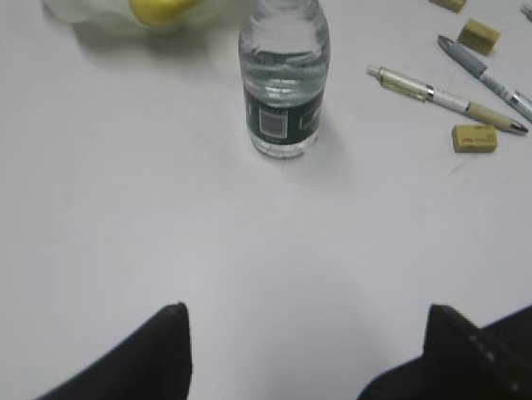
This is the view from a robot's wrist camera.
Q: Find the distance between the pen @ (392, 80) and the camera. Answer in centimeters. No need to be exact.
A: The camera is 41 centimeters from the pen @ (392, 80).
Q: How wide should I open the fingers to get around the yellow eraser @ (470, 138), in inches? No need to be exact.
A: I'd say 1 inch.
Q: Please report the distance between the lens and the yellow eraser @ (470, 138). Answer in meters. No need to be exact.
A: 0.39 meters, roughly.
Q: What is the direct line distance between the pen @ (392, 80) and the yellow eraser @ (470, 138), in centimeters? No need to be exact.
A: Just about 8 centimeters.
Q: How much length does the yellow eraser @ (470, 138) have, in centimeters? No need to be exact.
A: Around 3 centimeters, longest side.
